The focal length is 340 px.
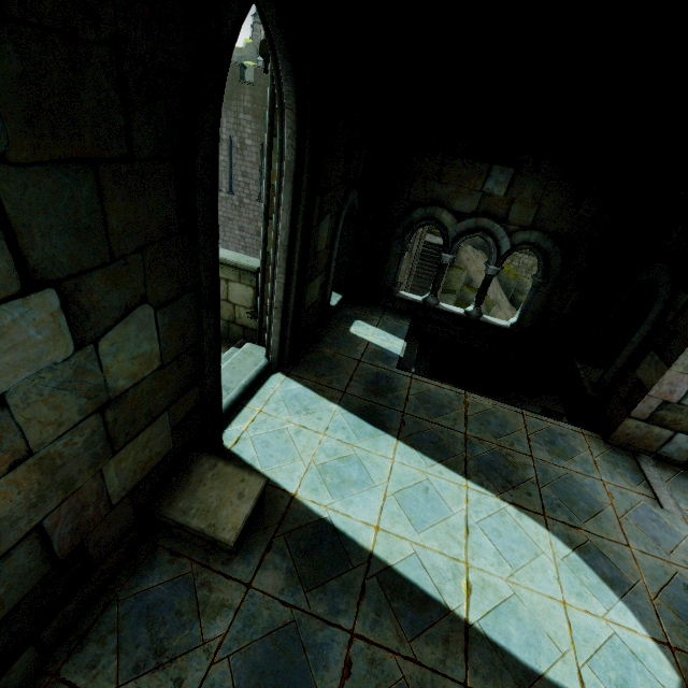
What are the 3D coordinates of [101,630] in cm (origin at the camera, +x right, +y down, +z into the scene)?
(-181, 214, 257)

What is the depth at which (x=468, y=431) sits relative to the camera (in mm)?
5070

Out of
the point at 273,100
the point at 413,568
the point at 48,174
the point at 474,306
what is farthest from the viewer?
the point at 474,306

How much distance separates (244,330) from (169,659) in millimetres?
4550

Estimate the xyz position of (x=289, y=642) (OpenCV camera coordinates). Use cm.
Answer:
(-43, 235, 271)

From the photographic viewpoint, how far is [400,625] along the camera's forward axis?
293 cm

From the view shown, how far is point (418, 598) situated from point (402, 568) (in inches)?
10.5

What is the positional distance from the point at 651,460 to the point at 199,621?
6.33 meters

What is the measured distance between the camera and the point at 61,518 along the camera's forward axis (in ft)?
6.96

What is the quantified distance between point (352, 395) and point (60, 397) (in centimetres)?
384

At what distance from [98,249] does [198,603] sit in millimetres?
2801

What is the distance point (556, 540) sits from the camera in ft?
12.6

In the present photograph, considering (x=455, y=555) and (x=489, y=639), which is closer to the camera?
(x=489, y=639)

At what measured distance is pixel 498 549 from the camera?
11.9 feet

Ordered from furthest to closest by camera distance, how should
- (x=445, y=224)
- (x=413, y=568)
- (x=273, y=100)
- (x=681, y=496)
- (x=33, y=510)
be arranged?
1. (x=445, y=224)
2. (x=681, y=496)
3. (x=273, y=100)
4. (x=413, y=568)
5. (x=33, y=510)

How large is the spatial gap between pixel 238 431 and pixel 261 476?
1.16 metres

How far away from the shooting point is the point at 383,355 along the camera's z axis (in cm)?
638

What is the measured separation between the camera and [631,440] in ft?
17.2

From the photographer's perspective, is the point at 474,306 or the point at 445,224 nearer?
the point at 445,224

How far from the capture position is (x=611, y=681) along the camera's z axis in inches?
113

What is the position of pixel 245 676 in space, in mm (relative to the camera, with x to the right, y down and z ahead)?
(-715, 2420, 2502)

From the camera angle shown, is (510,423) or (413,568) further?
(510,423)

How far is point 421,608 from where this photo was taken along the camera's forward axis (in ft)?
10.0
